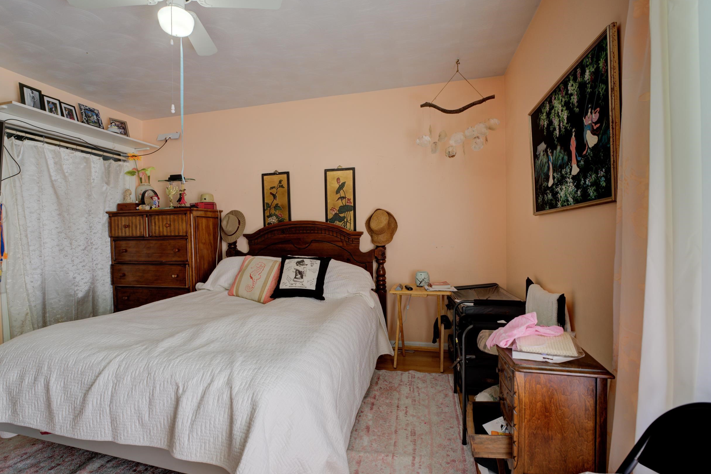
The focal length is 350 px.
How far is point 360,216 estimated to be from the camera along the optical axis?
3.50m

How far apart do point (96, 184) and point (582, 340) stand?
4164mm

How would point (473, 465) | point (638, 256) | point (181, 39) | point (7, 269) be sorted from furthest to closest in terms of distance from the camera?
point (7, 269)
point (181, 39)
point (473, 465)
point (638, 256)

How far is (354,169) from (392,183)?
40 cm

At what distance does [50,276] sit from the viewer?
2969 mm

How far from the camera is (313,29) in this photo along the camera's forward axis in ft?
7.71

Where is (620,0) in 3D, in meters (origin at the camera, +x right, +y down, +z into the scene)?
(0.96, -0.86, 1.35)

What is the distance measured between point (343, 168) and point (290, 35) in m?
1.35

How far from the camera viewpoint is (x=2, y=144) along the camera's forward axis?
2.59 meters

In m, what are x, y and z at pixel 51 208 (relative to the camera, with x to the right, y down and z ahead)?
(-2.72, -0.25, 3.00)

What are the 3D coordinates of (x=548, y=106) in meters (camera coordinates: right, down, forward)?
(1.05, -0.71, 2.00)

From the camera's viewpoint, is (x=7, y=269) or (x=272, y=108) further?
(x=272, y=108)

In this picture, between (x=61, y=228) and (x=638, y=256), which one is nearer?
(x=638, y=256)

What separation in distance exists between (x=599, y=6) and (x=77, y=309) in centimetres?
432

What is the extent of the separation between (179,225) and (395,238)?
210 cm

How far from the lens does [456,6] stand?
2182 millimetres

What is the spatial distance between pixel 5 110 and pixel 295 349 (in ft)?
10.1

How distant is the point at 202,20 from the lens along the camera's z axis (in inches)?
87.3

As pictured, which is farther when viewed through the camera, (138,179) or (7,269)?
(138,179)

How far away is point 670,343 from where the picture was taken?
38.9 inches

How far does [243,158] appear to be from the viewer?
12.3ft

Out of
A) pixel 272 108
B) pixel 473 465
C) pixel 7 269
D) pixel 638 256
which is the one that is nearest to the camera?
pixel 638 256

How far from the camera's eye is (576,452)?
1269 mm
